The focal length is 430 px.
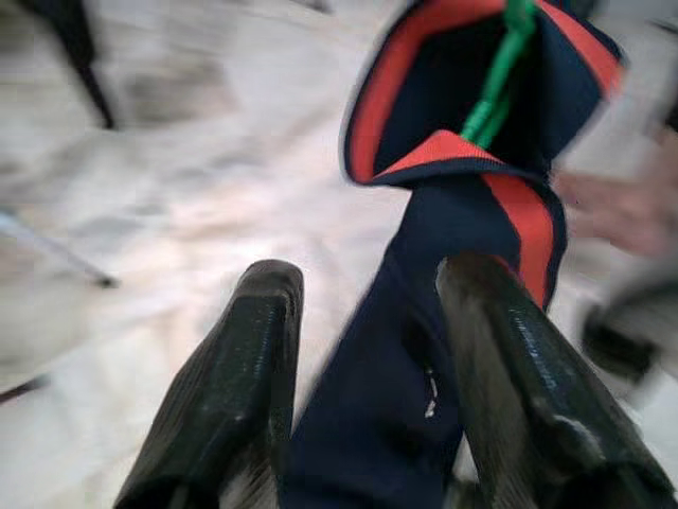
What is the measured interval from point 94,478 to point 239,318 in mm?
991

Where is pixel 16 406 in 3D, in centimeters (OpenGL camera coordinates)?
(-68.3, -32.1, -88.7)

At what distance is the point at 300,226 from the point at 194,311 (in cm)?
29.9

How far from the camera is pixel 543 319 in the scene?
69 mm

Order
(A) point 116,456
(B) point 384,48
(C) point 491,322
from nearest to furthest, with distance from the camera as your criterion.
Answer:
(C) point 491,322
(B) point 384,48
(A) point 116,456

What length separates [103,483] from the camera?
824 millimetres

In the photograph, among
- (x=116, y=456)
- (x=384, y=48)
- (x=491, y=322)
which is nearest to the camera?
(x=491, y=322)

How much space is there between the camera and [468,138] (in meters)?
0.156

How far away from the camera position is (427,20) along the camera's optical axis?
0.493 ft

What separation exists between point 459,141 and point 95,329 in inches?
39.29

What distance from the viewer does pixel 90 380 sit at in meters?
0.889

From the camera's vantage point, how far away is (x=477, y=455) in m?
0.075

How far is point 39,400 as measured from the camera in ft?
2.908

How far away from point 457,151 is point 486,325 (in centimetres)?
8.7

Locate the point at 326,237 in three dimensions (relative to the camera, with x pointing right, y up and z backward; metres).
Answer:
(-0.035, 0.037, -0.965)

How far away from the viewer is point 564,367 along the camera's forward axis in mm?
60

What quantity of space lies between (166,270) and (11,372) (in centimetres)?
38.7

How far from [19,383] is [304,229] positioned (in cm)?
69.3

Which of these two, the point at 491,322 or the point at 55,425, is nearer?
the point at 491,322

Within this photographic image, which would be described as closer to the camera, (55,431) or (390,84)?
(390,84)

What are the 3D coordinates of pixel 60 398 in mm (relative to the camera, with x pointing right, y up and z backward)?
(-588, -302, -883)

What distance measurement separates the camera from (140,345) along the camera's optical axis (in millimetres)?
905
